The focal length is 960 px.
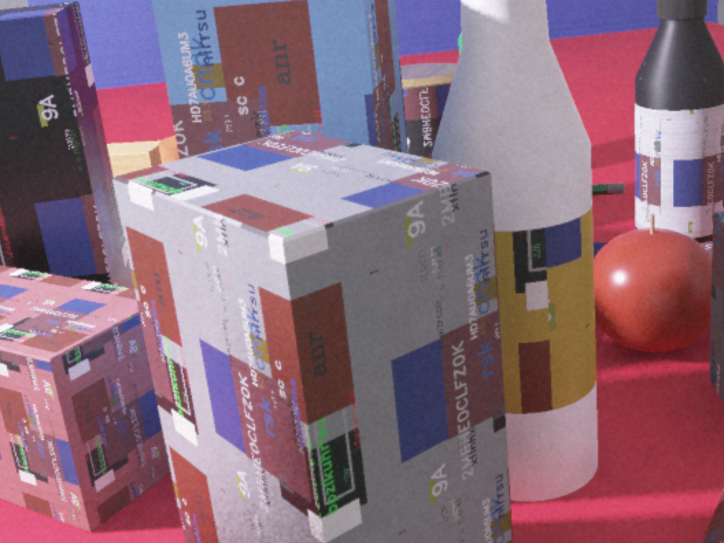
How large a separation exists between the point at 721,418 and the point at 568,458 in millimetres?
91

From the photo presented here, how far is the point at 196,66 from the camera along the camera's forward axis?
33.3 centimetres

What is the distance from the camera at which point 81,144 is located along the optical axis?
49.0 centimetres

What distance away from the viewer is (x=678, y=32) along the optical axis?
1.850ft

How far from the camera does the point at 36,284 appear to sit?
1.478ft

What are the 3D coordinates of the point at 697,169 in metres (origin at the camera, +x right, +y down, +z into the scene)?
(0.205, -0.062, 0.579)

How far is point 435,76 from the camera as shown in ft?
2.01

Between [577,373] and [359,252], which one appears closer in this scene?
[359,252]

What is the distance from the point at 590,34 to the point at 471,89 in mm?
1251

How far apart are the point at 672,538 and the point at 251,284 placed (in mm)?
209

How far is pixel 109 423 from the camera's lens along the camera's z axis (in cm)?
39.9

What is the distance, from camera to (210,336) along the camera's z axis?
264 millimetres

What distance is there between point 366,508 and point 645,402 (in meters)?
0.23

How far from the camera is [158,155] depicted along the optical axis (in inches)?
31.70

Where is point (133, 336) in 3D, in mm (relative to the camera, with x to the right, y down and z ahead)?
(-95, 27, 404)
